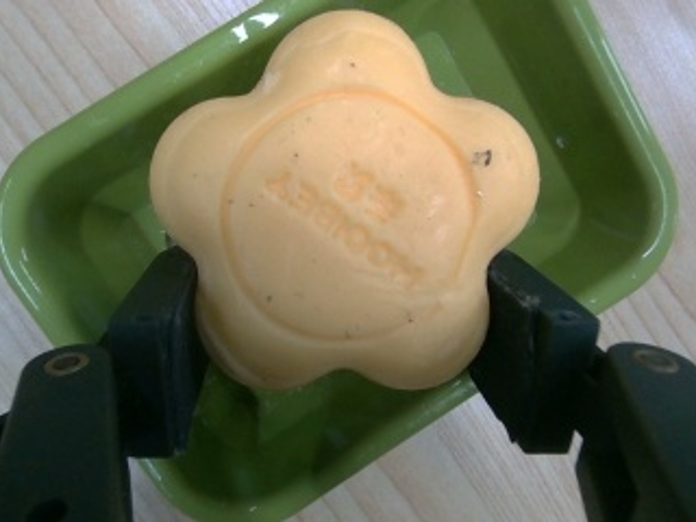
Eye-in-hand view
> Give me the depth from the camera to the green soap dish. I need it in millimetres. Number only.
100
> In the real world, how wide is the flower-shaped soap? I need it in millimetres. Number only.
57
